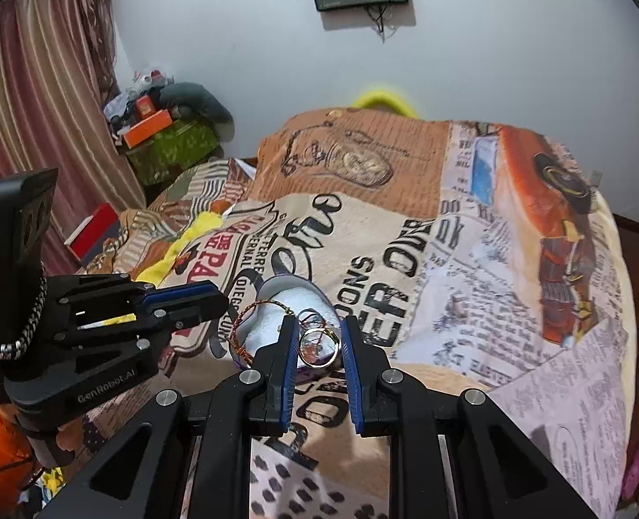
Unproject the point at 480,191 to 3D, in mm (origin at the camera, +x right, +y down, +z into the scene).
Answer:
(308, -129, 444)

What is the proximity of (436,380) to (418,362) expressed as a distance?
0.02 meters

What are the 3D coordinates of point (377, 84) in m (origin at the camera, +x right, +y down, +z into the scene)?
(0.276, -0.817, 1.058)

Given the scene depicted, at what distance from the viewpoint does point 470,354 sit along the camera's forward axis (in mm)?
187

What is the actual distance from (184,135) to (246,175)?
2.610 ft

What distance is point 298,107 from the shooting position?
4.220 ft

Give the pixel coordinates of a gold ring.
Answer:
[320,348]

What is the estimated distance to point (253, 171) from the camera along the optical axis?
34.89 inches

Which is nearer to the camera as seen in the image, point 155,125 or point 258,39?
point 258,39

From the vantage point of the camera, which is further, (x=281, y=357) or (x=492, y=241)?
(x=492, y=241)

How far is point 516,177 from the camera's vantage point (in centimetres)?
42.0

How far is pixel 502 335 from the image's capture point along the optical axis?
0.20m

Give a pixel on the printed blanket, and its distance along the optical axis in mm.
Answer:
(478, 275), 280 mm

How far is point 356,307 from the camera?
26.0 centimetres

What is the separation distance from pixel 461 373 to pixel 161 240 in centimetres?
85.6

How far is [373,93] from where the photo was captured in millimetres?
1100

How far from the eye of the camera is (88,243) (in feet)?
2.77

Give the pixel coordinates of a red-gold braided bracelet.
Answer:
(241, 350)

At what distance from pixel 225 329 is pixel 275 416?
216 mm

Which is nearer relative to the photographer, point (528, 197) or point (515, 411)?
point (515, 411)
